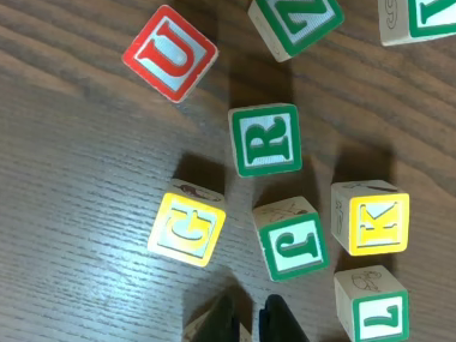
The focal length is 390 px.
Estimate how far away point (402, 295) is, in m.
0.199
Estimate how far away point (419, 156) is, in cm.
21.6
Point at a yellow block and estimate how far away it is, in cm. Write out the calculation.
Pixel: (378, 210)
Edge pixels: (349, 224), (408, 224)
Size in the image = 408 - 349 = 59 px
Real size ~ 3.0 cm
Depth = focal length * real size / size in the image = 390 * 3.0 / 59 = 19.8 cm
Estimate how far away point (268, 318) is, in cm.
8.1
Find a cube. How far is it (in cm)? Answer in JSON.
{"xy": [370, 293], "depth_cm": 20.0}
